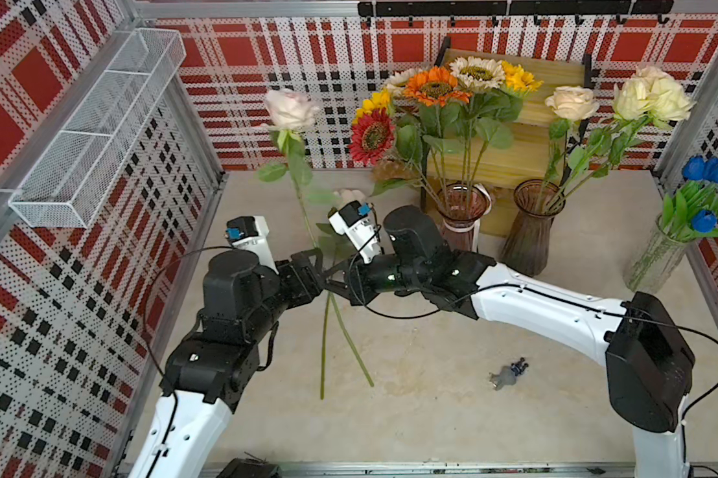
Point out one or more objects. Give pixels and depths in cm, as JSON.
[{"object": "beige daisy flower", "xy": [483, 77], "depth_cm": 74.9}, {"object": "orange flower in pile", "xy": [433, 89], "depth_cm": 75.2}, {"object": "yellow flower back", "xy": [382, 98], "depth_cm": 75.4}, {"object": "clear glass vase", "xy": [665, 254], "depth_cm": 89.7}]
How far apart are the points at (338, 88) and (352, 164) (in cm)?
24.7
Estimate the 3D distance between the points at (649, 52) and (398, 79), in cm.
57.8
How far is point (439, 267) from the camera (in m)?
0.653
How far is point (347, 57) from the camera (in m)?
1.035
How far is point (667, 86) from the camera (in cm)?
72.4
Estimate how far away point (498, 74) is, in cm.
76.3
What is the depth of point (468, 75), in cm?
74.4
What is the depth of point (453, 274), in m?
0.630
